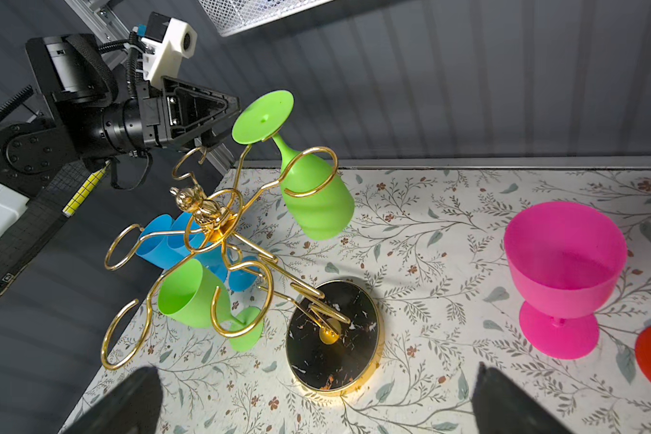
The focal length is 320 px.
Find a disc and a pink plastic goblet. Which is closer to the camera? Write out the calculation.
Disc: pixel (332, 367), depth ≈ 44.9 cm
Pink plastic goblet: pixel (563, 241), depth ≈ 31.5 cm
Comparison: 31.5 < 44.9
Closer: pink plastic goblet
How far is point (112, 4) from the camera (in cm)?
68.1
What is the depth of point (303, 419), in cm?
44.7
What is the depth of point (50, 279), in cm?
67.1
